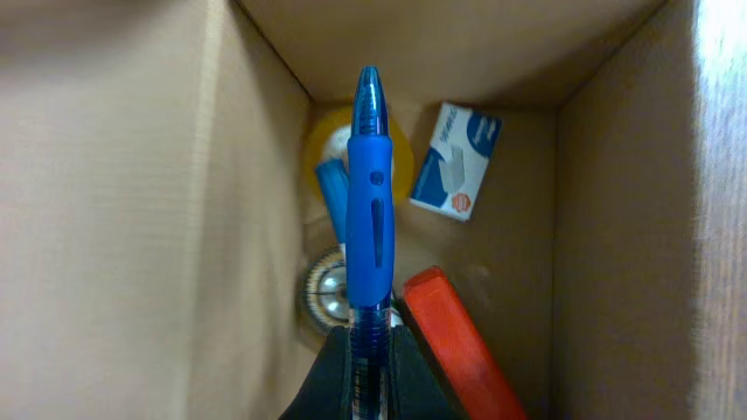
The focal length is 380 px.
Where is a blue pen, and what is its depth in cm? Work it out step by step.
Location: (369, 232)
Endpoints: (347, 242), (393, 242)
Size in pixels = 393 - 347 = 46 px
Real size ≈ 1.1 cm
Distance = focal length × real size / size in pixels = 380 × 1.1 / 46 = 9.1 cm
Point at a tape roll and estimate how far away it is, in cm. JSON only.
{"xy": [325, 146], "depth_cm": 19.4}
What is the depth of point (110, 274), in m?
0.121
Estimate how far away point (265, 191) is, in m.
0.154
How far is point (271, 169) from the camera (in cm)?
15.8
